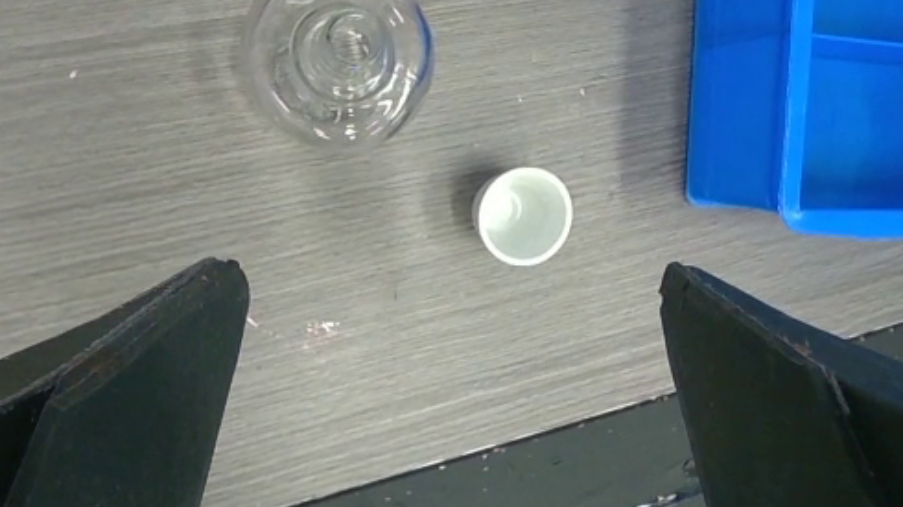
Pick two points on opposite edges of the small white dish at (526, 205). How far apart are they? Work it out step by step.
Physical span ≈ 4.5 cm
Edge pixels: (523, 168), (523, 266)
Apparent span = 266 - 168 = 98 px
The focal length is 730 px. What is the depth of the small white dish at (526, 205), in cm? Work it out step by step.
Distance = focal length × physical span / apparent span = 730 × 4.5 / 98 = 33.5 cm
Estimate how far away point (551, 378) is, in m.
0.382
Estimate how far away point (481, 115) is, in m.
0.361
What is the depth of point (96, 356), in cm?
9.1
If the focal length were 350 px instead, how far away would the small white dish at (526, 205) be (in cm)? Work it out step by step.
Distance = focal length × physical span / apparent span = 350 × 4.5 / 98 = 16.1 cm
